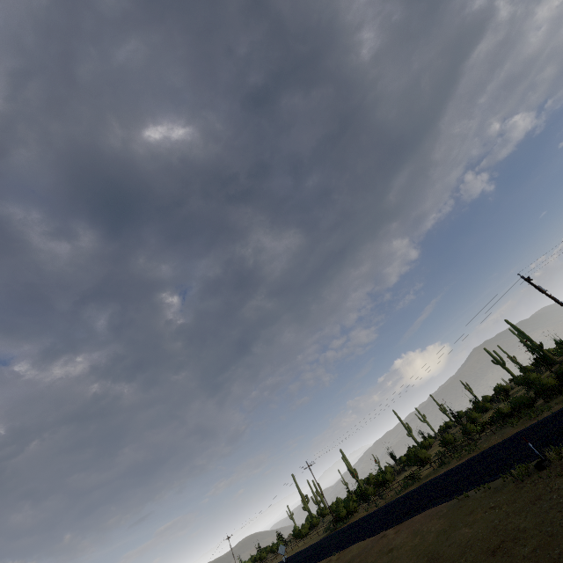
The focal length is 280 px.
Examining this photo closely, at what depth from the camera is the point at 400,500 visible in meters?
26.0

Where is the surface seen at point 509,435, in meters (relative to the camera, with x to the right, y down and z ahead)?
(17.75, 11.94, 21.89)

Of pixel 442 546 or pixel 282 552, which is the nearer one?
pixel 442 546

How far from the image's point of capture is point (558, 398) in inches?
834

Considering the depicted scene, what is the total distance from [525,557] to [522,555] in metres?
0.20

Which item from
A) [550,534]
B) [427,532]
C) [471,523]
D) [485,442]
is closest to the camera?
[550,534]

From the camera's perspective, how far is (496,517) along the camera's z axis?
36.7 feet

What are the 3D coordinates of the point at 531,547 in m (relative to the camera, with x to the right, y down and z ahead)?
(7.37, 7.84, 8.29)

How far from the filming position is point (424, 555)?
40.7ft

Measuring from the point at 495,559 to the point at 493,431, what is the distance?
22.8m

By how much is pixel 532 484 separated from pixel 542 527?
3.64 meters

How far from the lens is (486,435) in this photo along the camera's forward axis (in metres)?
25.0

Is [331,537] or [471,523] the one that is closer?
[471,523]

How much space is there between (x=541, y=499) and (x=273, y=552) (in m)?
77.7

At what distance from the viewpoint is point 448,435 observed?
37.7m

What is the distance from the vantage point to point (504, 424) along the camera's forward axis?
25422 mm

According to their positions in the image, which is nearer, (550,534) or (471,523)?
(550,534)

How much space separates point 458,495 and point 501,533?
729 centimetres

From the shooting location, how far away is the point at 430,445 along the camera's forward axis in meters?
51.9

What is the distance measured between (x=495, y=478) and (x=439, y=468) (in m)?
16.1

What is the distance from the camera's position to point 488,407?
44938mm

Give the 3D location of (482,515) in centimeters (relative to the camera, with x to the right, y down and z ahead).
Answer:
(862, 1006, 1208)

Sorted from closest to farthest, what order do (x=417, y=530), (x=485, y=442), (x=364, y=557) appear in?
(x=417, y=530)
(x=364, y=557)
(x=485, y=442)
